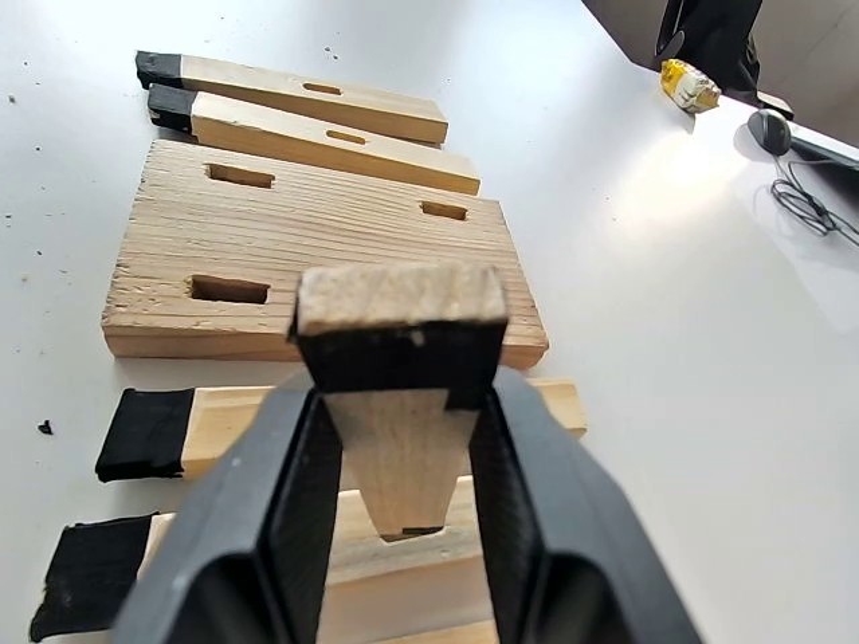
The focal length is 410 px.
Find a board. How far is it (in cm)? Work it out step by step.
Position in the image: (228, 227)
Endpoints: (120, 248), (517, 260)
Span in pixels = √((517 − 120)² + (260 − 248)²) = 397 px
True span ≈ 22.0 cm
Distance from the camera = focal length × true span ÷ span in pixels = 410 × 22.0 ÷ 397 = 22.7 cm
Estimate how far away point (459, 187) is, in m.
0.310
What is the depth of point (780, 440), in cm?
29.6
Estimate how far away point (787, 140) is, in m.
0.644
